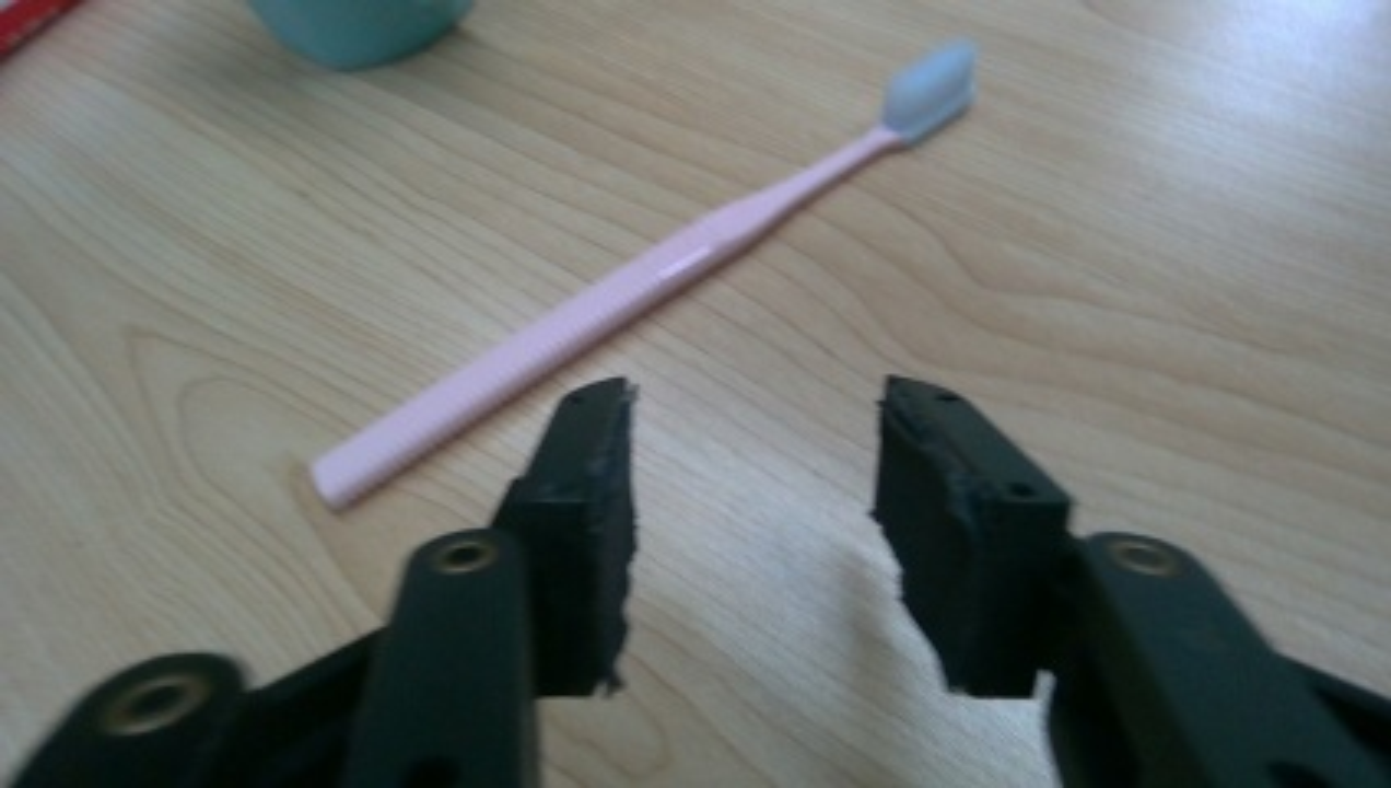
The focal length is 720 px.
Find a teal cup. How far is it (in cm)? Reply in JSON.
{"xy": [355, 34], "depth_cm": 22.4}
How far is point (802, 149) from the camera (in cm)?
19.1
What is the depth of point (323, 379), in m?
0.170
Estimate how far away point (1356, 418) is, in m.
0.138
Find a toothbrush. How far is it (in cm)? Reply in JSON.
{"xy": [930, 93], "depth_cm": 18.3}
